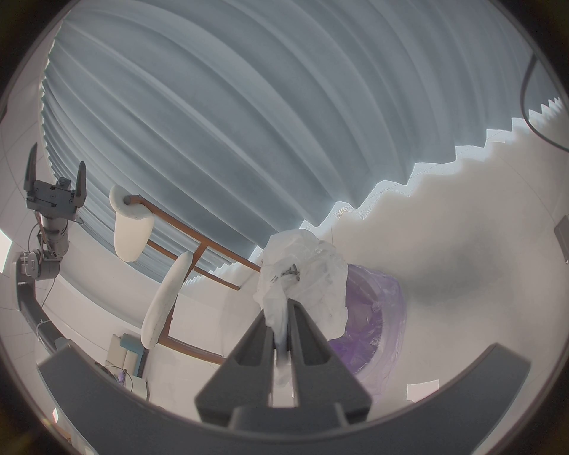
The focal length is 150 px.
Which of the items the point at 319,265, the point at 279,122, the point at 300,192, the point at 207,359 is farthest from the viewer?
the point at 300,192

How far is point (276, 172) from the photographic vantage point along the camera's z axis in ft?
1.79

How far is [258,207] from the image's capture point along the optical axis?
2.257 feet

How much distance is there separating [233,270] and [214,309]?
1.099 ft

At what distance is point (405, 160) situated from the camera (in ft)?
1.43

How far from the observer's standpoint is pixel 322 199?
0.67m

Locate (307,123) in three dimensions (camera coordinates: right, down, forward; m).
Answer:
(0.071, -0.309, 0.400)

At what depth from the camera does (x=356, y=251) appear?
1.759 feet

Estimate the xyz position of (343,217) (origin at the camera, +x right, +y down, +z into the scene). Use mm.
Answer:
(277, -48, 681)

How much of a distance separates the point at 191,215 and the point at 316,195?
27.60 inches

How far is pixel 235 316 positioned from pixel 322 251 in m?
0.89

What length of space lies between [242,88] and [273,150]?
24.3 centimetres

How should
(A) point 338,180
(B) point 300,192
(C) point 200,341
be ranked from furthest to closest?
(C) point 200,341 > (B) point 300,192 > (A) point 338,180

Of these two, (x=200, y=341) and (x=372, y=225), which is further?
(x=200, y=341)

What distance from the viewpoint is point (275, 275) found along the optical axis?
0.09m

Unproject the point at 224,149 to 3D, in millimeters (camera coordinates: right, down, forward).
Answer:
(-241, -319, 556)

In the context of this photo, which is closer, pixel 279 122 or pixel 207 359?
pixel 207 359

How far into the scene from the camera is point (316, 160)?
1.755 ft

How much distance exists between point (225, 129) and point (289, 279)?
0.53 m

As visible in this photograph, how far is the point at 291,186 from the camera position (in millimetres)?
588

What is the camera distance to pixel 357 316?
28.1cm

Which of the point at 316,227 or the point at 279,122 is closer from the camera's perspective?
the point at 279,122

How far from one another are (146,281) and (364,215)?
391.0 cm
